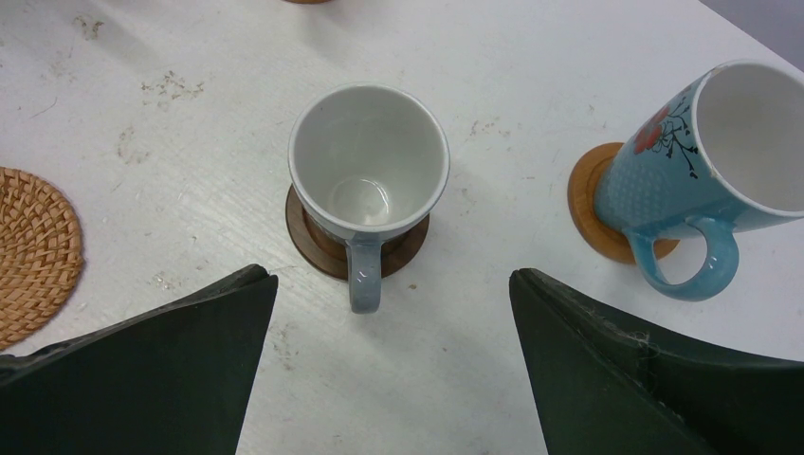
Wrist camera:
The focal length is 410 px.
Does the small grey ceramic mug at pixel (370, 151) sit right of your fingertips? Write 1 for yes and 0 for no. 0
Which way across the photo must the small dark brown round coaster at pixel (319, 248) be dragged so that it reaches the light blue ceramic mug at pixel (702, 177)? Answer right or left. right
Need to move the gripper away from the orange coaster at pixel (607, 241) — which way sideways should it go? left
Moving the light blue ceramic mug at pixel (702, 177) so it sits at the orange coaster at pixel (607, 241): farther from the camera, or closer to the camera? farther
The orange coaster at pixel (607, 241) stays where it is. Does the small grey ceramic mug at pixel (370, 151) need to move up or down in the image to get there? down
